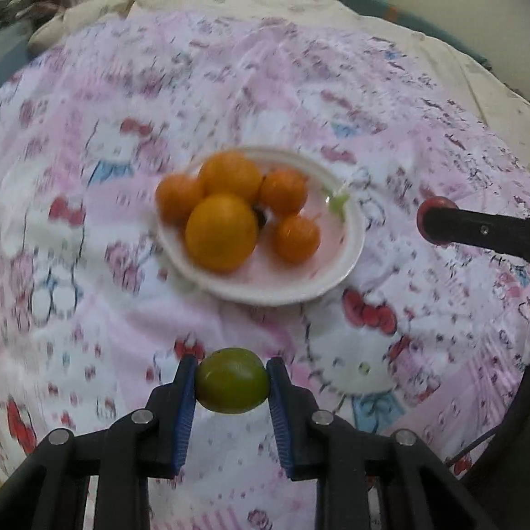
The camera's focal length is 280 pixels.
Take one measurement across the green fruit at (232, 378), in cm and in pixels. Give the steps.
True size ≈ 2.8 cm
Opposite edges: (232, 347), (232, 414)
Size in the image = 414 - 347 = 67 px
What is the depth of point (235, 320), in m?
0.228
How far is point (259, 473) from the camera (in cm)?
17.5
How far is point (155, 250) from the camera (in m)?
0.244
